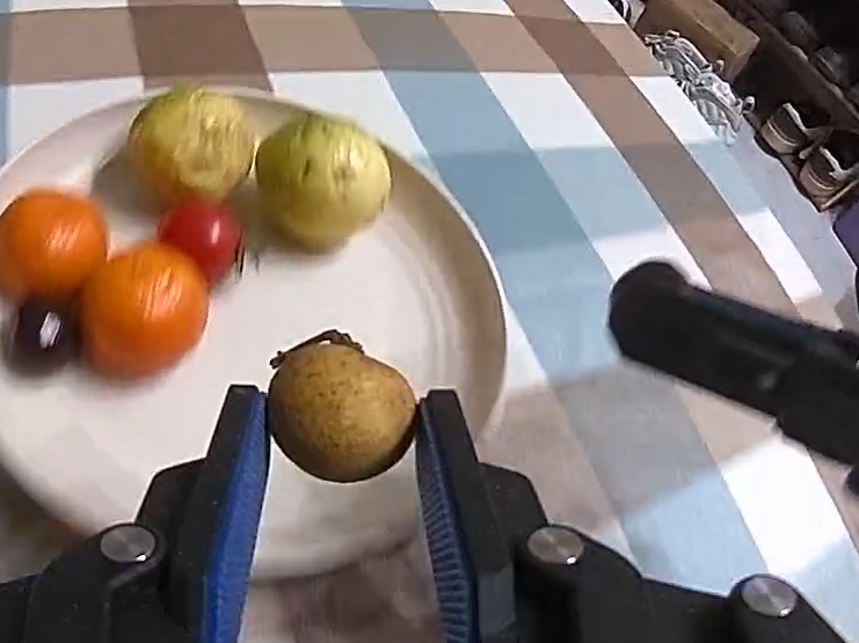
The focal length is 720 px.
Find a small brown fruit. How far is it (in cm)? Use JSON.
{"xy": [343, 421], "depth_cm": 11.5}
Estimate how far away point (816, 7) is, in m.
1.316
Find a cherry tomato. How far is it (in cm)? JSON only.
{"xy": [201, 235], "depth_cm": 24.6}
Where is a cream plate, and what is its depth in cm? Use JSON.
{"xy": [430, 299], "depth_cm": 28.3}
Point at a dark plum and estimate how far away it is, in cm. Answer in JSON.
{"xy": [42, 336], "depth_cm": 21.2}
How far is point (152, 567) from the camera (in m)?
0.078
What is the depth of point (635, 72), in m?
0.474
